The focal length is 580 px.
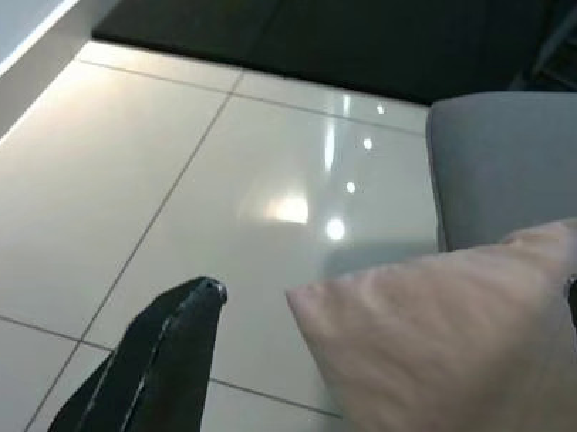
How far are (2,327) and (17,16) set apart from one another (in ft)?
1.908

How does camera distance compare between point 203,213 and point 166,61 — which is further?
point 166,61

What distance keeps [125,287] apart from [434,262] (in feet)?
2.184

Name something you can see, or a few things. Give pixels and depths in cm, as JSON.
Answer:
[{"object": "grey upholstered seat", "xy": [554, 159], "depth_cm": 54.5}]

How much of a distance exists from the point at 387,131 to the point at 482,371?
0.851 metres

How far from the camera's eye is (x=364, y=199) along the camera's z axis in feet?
3.347

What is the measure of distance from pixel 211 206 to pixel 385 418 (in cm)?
72.9

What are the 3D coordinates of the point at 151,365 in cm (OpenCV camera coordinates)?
(-1.8, 2.0, 8.1)

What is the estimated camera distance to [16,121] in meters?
1.180

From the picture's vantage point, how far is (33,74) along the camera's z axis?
1194 millimetres

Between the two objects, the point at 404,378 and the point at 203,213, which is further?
the point at 203,213

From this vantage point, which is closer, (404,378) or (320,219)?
(404,378)

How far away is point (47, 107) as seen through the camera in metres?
1.205

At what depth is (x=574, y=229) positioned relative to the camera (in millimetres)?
366

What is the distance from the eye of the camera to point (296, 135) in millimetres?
1126

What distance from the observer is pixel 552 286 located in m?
0.326

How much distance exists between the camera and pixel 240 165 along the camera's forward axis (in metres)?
1.084

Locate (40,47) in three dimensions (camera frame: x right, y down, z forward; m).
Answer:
(-0.471, -0.323, 1.196)
